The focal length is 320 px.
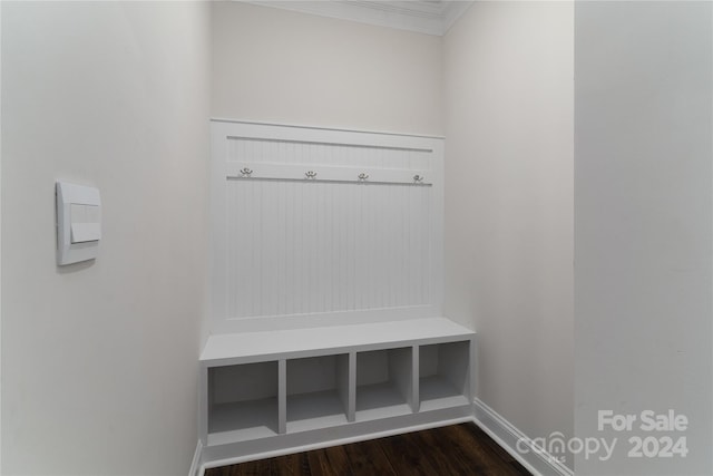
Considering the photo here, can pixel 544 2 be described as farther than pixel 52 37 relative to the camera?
Yes

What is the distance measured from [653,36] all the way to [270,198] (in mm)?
1825

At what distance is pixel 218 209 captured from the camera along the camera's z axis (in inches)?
75.0

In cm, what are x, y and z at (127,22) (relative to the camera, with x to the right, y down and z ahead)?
(-49, -46, 68)

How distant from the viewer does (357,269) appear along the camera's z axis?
2162 mm

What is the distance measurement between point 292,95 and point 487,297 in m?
1.73

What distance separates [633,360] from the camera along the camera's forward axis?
48 centimetres

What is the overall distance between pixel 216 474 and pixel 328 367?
0.80 meters

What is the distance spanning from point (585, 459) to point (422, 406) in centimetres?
150

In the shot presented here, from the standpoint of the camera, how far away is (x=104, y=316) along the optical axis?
0.60m

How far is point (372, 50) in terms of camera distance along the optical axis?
2189mm

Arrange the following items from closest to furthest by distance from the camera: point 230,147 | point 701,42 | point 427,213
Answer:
point 701,42 → point 230,147 → point 427,213

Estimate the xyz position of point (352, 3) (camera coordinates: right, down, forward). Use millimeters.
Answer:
(-26, -1552, 2117)

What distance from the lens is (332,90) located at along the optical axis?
2.11m

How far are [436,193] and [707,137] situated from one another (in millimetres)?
1914

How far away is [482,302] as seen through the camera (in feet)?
6.28

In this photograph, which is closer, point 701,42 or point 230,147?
point 701,42

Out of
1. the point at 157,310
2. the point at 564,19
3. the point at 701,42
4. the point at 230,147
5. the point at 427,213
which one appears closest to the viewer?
the point at 701,42

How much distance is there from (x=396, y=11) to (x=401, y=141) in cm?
88

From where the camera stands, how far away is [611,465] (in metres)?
0.51

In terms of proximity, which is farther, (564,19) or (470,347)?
(470,347)

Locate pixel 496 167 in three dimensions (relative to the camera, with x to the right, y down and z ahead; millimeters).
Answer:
(796, -400, 1817)

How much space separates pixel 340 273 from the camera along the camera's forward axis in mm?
2131
